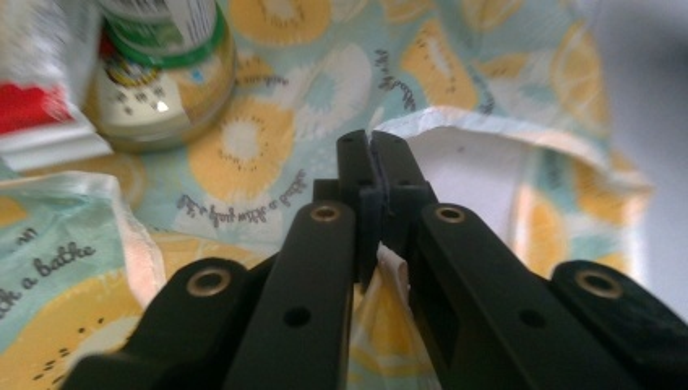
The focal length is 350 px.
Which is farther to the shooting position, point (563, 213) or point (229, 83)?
point (563, 213)

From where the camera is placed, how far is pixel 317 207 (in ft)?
0.283

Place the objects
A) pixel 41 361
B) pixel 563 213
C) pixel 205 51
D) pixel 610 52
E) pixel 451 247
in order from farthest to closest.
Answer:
1. pixel 610 52
2. pixel 563 213
3. pixel 205 51
4. pixel 41 361
5. pixel 451 247

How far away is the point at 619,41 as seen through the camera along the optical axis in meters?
0.225

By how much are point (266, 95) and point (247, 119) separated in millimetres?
15

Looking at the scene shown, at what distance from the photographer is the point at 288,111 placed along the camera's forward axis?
0.154 metres

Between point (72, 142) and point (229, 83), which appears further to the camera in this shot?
point (229, 83)

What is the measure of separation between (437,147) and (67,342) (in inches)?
5.89

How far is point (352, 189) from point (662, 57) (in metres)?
0.264

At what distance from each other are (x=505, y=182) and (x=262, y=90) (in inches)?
4.72

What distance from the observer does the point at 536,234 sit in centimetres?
15.6

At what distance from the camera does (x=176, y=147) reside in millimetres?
137

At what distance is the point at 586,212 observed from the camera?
0.161 m

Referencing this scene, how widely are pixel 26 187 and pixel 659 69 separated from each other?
1.077 ft

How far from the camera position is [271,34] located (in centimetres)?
16.8

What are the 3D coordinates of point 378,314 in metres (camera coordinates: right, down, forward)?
(0.010, 0.032, 0.094)

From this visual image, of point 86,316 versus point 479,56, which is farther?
point 479,56

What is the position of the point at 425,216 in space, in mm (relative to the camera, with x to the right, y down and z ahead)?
(19, 5, 81)

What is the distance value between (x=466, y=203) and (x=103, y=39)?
15.4 centimetres

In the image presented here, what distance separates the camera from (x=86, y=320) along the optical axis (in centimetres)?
9.5

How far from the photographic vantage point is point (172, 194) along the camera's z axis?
0.436 ft

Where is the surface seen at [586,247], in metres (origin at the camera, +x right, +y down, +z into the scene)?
(0.109, 0.024, 0.155)

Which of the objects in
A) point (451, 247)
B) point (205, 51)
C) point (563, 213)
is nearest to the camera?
point (451, 247)
